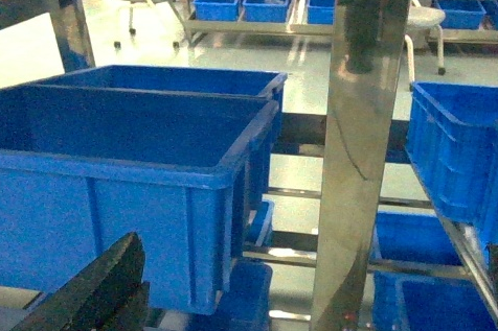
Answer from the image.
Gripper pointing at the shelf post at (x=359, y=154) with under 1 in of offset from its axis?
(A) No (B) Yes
A
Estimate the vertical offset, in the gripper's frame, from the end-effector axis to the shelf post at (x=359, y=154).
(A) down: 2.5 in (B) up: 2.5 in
A
